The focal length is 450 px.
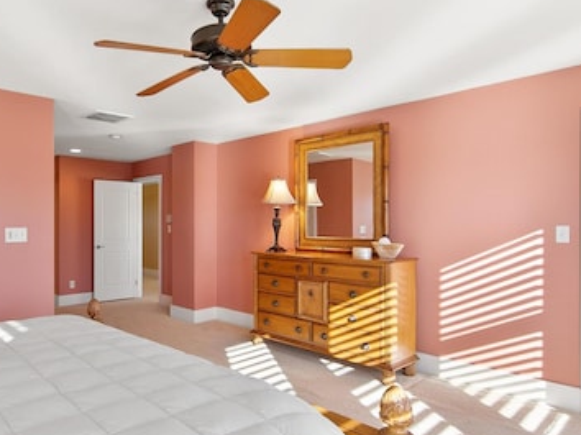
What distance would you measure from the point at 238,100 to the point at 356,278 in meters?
1.78

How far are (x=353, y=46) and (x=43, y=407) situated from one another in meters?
2.49

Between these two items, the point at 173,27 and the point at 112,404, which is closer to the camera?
the point at 112,404

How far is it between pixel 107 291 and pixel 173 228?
1764 millimetres

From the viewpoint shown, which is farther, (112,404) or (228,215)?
(228,215)

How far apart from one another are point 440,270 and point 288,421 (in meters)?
2.92

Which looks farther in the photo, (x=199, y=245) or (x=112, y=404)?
(x=199, y=245)

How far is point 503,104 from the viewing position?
3667 millimetres

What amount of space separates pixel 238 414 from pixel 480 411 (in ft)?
8.13

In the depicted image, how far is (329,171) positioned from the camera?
4617 mm

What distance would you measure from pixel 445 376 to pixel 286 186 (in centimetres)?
225

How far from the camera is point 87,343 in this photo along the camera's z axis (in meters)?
1.90

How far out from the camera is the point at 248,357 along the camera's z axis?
415 cm

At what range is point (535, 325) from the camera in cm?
352

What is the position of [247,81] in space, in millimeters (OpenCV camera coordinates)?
(-246, -712, 2351)

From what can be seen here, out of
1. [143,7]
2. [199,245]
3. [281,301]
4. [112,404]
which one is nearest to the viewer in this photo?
[112,404]

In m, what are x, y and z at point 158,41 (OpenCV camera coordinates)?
(-0.80, -1.04, 2.58)

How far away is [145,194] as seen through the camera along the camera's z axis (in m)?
9.48

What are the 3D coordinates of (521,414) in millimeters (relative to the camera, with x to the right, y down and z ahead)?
(1456, 1289, 3236)

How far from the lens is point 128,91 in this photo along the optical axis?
342 centimetres

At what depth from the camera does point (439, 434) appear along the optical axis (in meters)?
2.84

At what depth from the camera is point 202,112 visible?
162 inches

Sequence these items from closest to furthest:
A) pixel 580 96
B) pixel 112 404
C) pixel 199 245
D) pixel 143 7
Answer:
pixel 112 404, pixel 143 7, pixel 580 96, pixel 199 245
